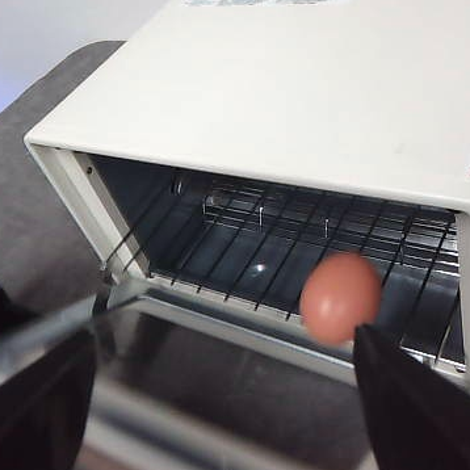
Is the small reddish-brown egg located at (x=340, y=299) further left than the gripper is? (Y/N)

N.

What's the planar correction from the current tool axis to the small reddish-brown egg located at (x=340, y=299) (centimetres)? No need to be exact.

right: 7, then down: 11

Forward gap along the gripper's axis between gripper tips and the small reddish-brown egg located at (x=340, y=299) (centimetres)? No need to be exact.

20

